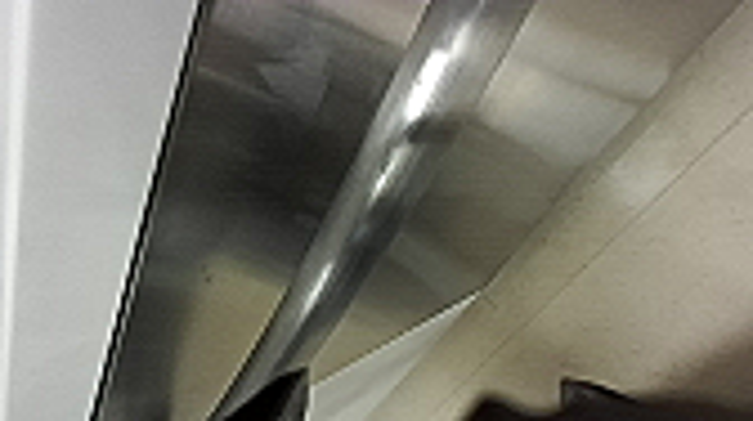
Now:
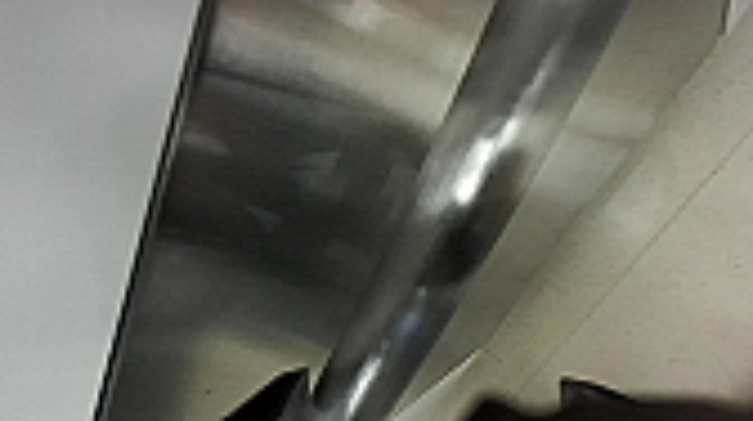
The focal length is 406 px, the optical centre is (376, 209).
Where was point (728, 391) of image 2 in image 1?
[714, 344]
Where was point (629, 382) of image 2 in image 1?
[620, 331]
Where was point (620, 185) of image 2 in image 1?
[632, 139]
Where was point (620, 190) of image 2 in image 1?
[631, 143]
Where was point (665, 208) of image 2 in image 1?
[675, 163]
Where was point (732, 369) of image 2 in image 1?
[721, 322]
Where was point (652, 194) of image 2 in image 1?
[663, 149]
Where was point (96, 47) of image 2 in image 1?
out of view
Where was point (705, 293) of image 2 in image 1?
[704, 248]
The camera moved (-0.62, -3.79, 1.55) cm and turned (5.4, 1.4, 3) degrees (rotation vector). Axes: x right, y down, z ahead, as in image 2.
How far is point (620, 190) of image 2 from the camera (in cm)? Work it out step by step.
Same point in image 1: (631, 143)
Lens distortion: small
With the camera's turn undone = (631, 143) rotated by (-5.4, -1.4, -3) degrees = (612, 170)
Shift in y = 170 - 190 = -20 px
Pixels from centre = 170 - 209 = -39 px
Depth = (focal length * move down - pixels from centre * move ahead) / shift = (406 * (-3.79) - (-39) * 1.55) / (-20) = (-1538.74 - (-60.45)) / (-20) = -1478.29 / (-20) = 73.9 cm
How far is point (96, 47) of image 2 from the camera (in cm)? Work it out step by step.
Same point in image 1: out of view, so can't triangulate
Depth: about 8.9 cm
